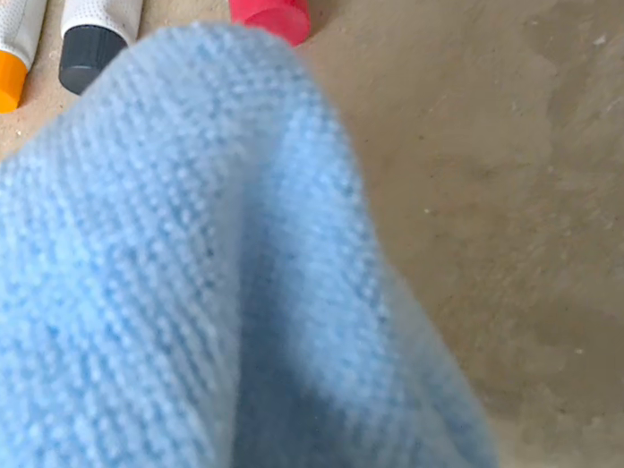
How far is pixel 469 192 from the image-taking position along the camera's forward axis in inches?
8.51

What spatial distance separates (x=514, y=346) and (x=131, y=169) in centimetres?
15.7

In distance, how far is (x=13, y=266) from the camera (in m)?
0.067

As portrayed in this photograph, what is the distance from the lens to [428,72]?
226mm

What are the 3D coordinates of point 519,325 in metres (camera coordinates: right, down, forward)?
(0.054, 0.023, 0.207)

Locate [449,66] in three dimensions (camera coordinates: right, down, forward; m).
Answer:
(0.042, -0.053, 0.225)

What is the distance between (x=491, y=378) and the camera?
0.205 metres

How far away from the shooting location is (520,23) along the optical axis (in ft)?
0.731

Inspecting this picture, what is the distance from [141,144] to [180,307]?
0.021 m

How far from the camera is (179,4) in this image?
254 millimetres

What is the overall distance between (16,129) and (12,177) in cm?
22.1

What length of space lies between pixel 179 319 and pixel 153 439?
0.48 inches

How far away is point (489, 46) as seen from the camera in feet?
0.734

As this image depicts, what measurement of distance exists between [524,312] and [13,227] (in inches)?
6.60

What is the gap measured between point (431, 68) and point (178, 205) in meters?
0.169

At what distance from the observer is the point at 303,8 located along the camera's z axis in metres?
0.218

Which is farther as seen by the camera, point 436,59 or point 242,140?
point 436,59

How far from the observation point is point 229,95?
8.1cm

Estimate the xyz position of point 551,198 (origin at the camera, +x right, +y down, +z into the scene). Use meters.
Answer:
(0.064, -0.011, 0.212)
